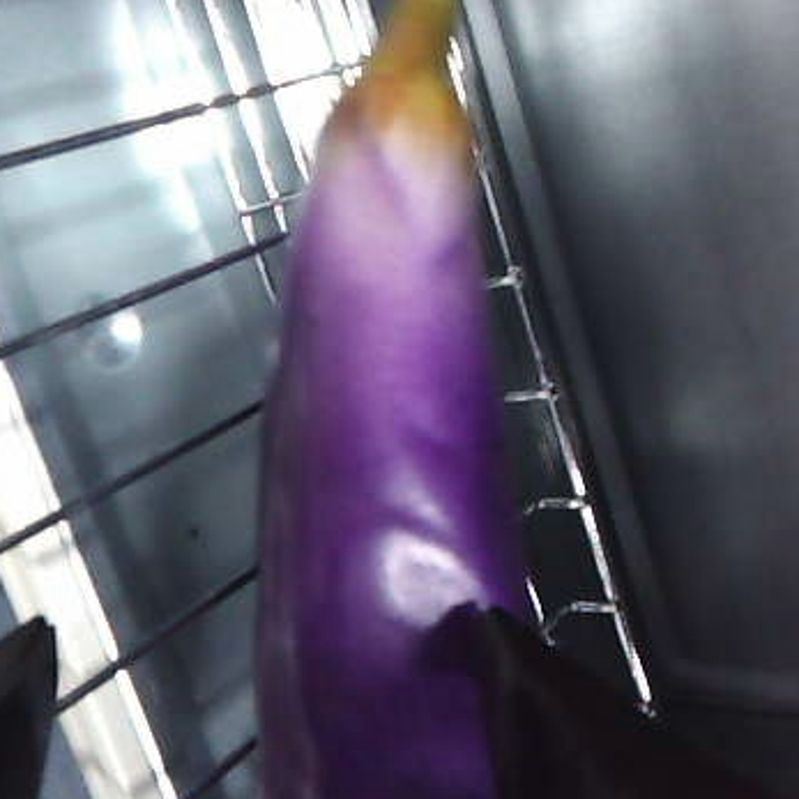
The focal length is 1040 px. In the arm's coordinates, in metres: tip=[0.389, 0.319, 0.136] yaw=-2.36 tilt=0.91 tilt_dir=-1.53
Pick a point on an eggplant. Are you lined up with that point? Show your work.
Eggplant: pixel (397, 634)
Where the gripper would land if it went straight down: (272, 646)
Error right in the picture: about 0.004 m
Error up in the picture: about 0.001 m
Picture right, in the arm's axes = (cos(yaw), sin(yaw)) = (cos(-2.36), sin(-2.36)) = (-0.710, -0.704)
Picture up, in the arm's axes = (-sin(yaw), cos(yaw)) = (0.704, -0.710)
Move = error right * picture right + error up * picture up = 0.004 * (-0.710, -0.704) + 0.001 * (0.704, -0.710) = (-0.002, -0.004) m
Target = tip + move = (0.389, 0.319) + (-0.002, -0.004) = (0.387, 0.315) m
Distance to move = sqrt((-0.002)^2 + (-0.004)^2) = 0.004 m
Lined up (within 0.02 m)? 0.004 < 0.02, so yes
